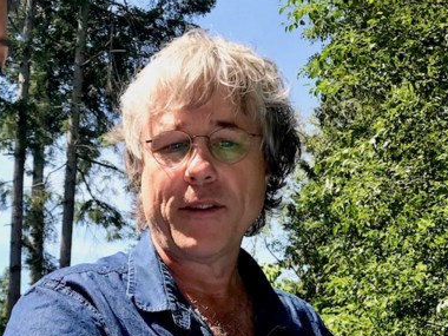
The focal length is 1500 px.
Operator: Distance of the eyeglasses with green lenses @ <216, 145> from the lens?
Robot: 196.4 centimeters
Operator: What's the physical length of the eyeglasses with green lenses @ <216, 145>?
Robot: 14.1 centimeters
